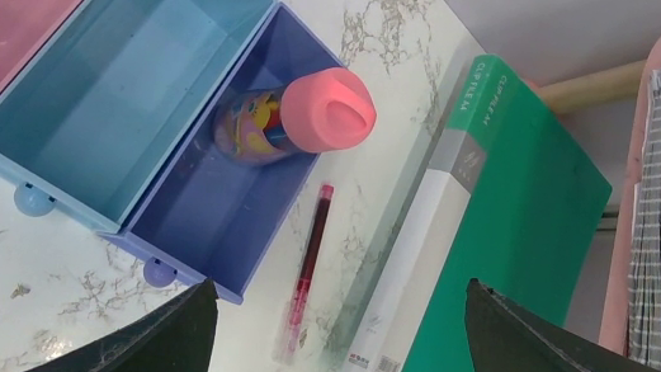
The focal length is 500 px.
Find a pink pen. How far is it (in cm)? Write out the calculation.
Location: (289, 334)
Endpoints: (282, 363), (332, 187)
Size in pixels = sqrt((332 - 282)^2 + (363 - 187)^2) = 183 px
True size: about 14.1 cm
Distance = focal length * true size / size in pixels = 500 * 14.1 / 183 = 38.5 cm
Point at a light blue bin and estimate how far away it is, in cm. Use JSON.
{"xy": [95, 114], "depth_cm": 30.2}
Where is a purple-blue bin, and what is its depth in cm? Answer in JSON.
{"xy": [211, 213], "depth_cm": 34.2}
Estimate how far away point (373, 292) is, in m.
0.390
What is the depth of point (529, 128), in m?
0.471
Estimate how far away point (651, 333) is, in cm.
26.4
